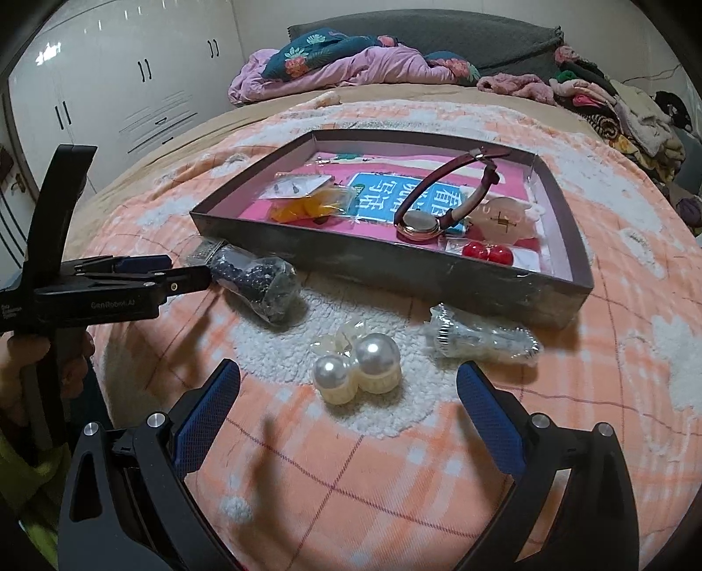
Query: Compute the depth difference, the spot at column 413, row 122 minus the shallow grey box at column 386, row 275.
1. 61 centimetres
2. 28 centimetres
3. 132 centimetres
4. 13 centimetres
Result: 2
Query: the depth at the maroon watch at column 443, row 198?
1. 23 centimetres
2. 12 centimetres
Result: 1
Query: Could you estimate how far the spot at column 506, row 160 is from the camera?
1. 25 centimetres
2. 44 centimetres
3. 78 centimetres
4. 136 centimetres
Result: 1
Query: How far back from the lens is the spot at column 203, row 348?
1. 29 centimetres
2. 16 centimetres
3. 5 centimetres
4. 9 centimetres
Result: 2
Query: Range to the spot at column 146, row 337?
1. 9 centimetres
2. 4 centimetres
3. 18 centimetres
Result: 3
